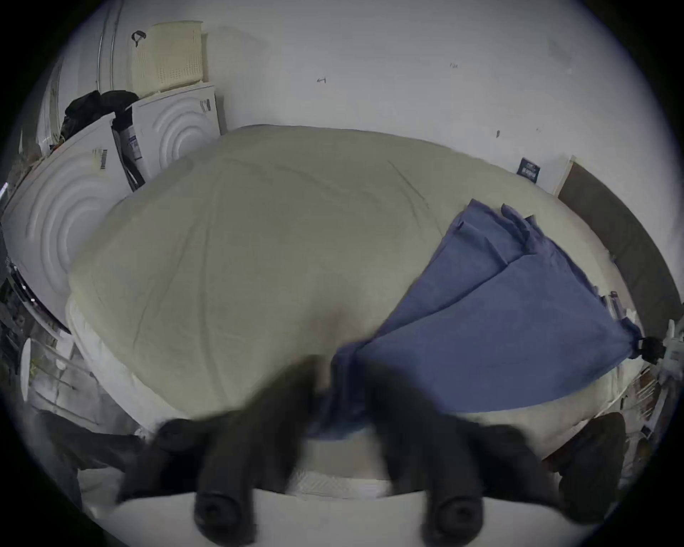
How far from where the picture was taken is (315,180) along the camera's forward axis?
36.6cm

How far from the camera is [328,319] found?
0.190m

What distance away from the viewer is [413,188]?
37.6 centimetres

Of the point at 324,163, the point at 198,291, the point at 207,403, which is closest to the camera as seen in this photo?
the point at 207,403

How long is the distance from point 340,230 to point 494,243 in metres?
0.229

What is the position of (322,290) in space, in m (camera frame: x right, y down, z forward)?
(-0.021, 0.017, 0.211)

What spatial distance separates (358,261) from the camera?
0.781 feet

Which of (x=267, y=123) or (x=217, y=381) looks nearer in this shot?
(x=217, y=381)

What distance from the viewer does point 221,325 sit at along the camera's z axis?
0.583 ft

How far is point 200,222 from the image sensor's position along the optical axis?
27.9cm

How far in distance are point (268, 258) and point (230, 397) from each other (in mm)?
161

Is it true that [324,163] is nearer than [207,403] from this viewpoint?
No

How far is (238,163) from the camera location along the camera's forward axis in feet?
1.447

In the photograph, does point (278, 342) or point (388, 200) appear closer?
point (278, 342)

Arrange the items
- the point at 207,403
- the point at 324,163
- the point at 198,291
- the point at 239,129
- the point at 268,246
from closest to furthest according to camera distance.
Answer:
the point at 207,403 → the point at 198,291 → the point at 268,246 → the point at 324,163 → the point at 239,129

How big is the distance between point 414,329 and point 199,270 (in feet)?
0.850

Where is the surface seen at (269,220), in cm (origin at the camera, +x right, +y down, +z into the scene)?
(-10.8, -7.9, 28.1)

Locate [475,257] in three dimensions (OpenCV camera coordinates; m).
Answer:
(0.180, -0.023, 0.237)

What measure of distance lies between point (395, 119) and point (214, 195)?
945 mm

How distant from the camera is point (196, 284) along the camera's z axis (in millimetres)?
205

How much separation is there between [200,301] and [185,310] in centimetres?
2.1

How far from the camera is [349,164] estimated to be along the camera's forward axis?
0.437m

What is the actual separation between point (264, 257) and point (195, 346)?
13.1 centimetres
